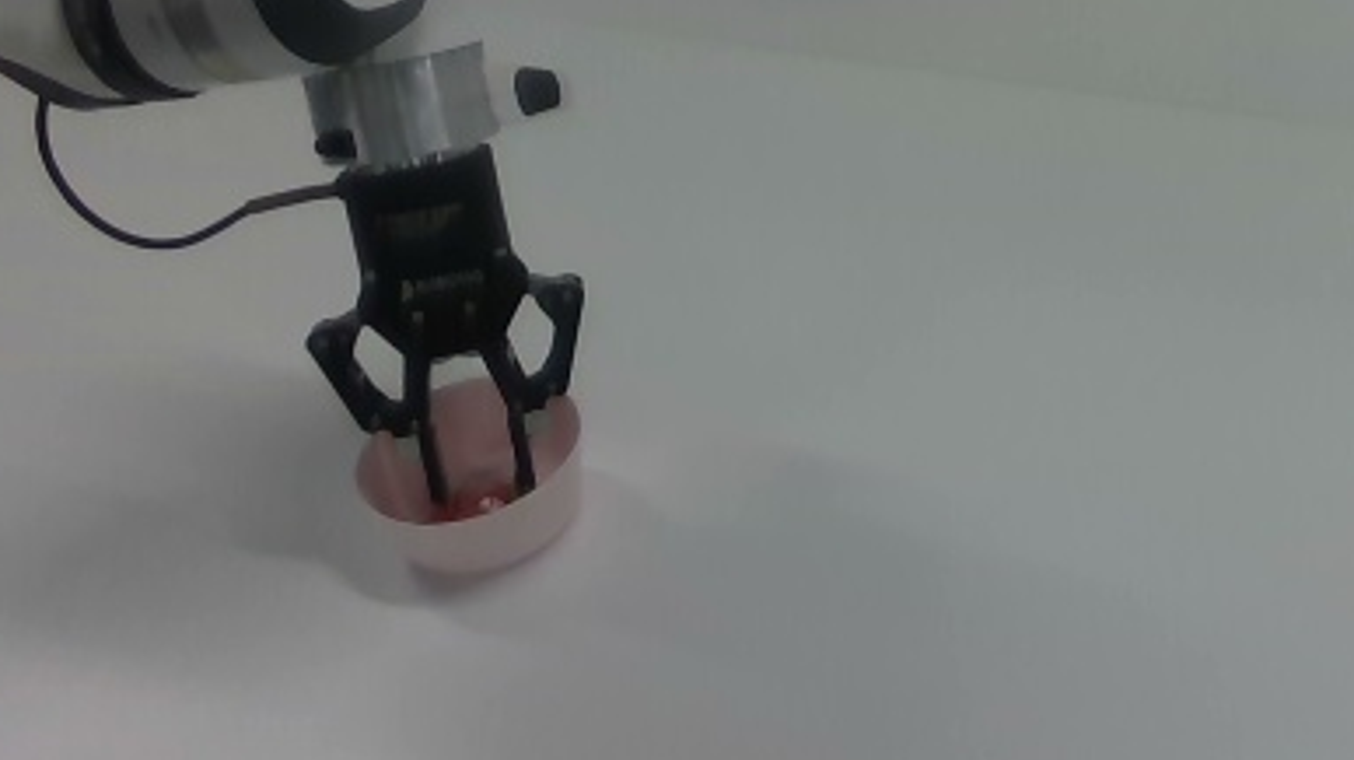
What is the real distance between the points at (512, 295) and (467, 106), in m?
0.101
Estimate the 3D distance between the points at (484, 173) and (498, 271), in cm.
5.1
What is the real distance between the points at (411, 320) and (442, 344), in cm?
2.2
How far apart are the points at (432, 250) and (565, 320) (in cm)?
7.9
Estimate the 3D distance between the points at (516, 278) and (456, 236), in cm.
4.4
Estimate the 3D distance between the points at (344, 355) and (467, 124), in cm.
13.5
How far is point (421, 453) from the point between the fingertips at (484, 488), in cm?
3.8
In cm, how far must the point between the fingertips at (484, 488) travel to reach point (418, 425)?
5.1
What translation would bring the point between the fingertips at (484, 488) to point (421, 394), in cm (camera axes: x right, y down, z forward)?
-2.5, -5.1, -2.8
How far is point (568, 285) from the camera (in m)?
1.072
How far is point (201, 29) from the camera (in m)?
0.921
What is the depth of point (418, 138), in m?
1.018
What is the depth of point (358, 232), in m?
1.040
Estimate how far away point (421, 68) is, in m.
1.015
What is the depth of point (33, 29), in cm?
93.1
